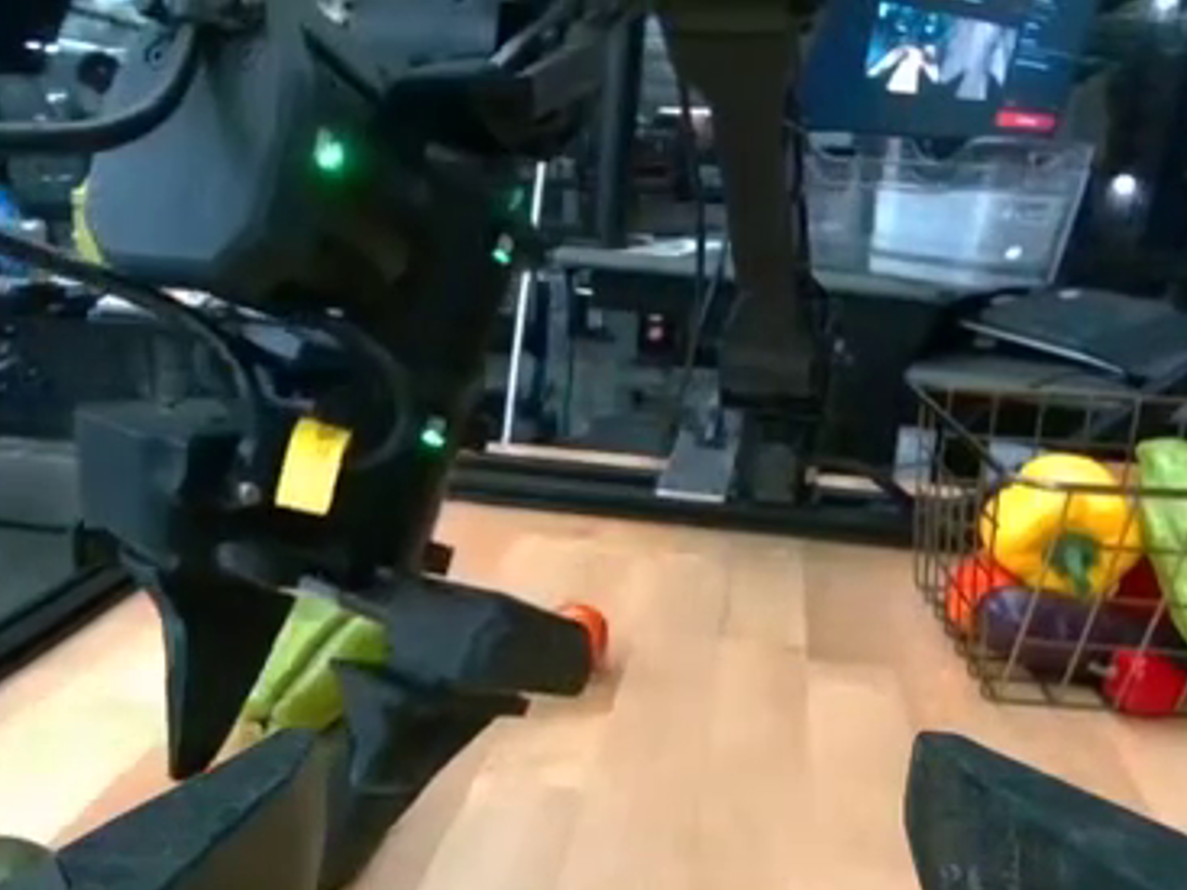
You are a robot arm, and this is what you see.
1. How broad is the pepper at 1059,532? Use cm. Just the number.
7.5
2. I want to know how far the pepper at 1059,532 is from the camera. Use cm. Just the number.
55.7
